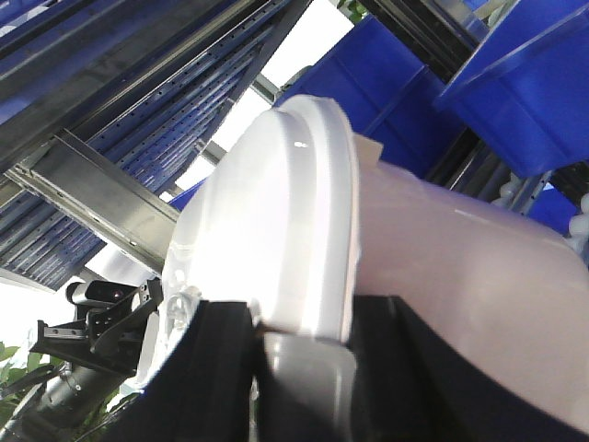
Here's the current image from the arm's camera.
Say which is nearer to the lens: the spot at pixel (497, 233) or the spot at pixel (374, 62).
The spot at pixel (497, 233).

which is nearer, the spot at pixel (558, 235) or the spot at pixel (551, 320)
The spot at pixel (551, 320).

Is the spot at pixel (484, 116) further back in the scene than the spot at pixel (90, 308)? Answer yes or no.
Yes.

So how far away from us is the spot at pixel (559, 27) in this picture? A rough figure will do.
41 centimeters.

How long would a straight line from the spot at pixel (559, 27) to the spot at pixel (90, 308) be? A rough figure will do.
51 centimeters.

